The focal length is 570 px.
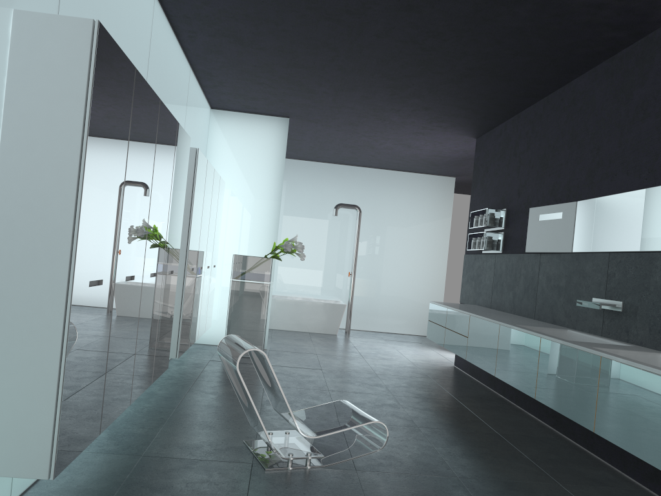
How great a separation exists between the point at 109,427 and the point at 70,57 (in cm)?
309

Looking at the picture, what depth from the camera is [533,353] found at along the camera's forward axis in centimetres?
500

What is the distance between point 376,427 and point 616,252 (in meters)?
2.69

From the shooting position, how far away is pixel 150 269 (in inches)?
170

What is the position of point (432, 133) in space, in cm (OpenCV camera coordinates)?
(167, -209, 942)

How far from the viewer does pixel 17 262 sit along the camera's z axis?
8.91ft

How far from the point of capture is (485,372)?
8116 mm

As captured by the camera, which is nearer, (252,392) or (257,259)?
(252,392)

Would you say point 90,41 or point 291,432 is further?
point 291,432

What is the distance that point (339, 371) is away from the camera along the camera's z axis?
8.04 meters

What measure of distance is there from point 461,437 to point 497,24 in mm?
3797

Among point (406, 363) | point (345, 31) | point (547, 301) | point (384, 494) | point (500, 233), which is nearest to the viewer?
point (384, 494)

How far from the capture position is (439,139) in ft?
32.2

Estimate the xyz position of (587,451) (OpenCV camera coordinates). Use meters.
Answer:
(2.40, 1.78, 5.35)

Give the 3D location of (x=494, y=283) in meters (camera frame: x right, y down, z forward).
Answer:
(2.30, 0.32, 8.05)

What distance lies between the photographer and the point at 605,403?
3.86 meters

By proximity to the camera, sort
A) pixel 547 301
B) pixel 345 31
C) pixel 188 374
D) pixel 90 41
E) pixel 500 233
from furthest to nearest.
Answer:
1. pixel 500 233
2. pixel 188 374
3. pixel 547 301
4. pixel 345 31
5. pixel 90 41

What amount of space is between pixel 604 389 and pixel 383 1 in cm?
354

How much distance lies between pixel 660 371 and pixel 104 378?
3.28 metres

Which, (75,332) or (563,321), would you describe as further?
(563,321)

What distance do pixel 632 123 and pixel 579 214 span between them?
1.04 metres

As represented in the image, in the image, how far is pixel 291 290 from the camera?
13124mm

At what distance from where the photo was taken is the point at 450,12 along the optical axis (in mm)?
4984
